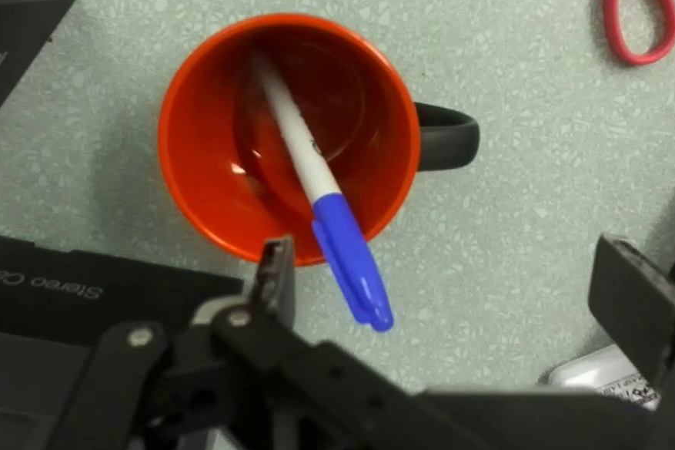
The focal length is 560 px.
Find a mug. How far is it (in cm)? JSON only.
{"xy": [385, 136], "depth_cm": 22.9}
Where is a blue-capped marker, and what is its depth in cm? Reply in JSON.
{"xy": [338, 232], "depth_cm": 18.6}
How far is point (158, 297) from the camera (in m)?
0.276
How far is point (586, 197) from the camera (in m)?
0.292
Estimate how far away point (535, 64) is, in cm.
26.8
